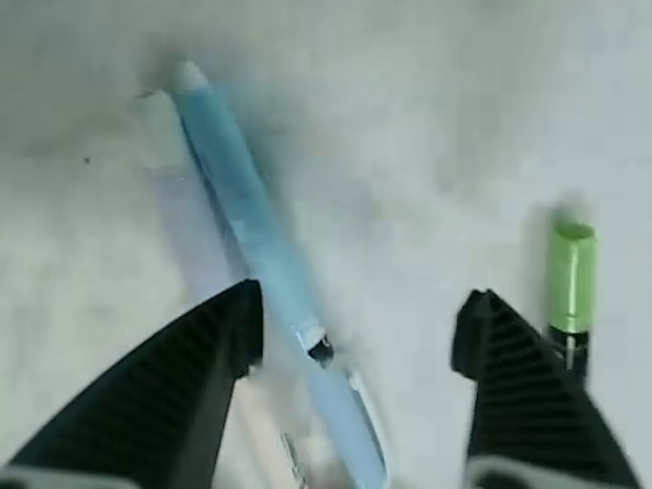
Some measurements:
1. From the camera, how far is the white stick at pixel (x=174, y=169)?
5.7 inches from the camera.
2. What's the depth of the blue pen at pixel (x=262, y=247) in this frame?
It's about 6.0 inches away.
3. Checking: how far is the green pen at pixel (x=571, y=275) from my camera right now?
It's roughly 6.0 inches from the lens.
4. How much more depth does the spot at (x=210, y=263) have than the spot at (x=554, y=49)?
1.0 inches more distance.
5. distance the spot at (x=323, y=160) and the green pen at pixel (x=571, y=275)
2.7 inches or so.
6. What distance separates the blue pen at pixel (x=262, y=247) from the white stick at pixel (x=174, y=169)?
That's roughly 1.2 inches.
